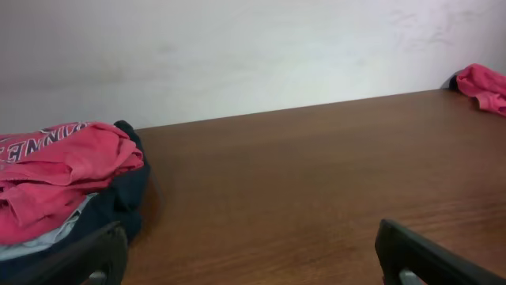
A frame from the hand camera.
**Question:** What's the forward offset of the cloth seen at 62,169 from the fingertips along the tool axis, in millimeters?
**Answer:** 167 mm

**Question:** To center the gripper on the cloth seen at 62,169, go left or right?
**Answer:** left

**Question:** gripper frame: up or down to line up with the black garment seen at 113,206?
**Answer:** down

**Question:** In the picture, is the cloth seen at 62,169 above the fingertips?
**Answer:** yes

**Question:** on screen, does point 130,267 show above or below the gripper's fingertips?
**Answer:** below

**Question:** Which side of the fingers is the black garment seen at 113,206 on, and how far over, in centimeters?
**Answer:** left by 15.4 cm

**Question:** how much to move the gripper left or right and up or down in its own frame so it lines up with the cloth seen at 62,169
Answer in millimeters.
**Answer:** left by 210 mm and down by 77 mm

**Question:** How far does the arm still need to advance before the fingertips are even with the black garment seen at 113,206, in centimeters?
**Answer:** 15.1 cm

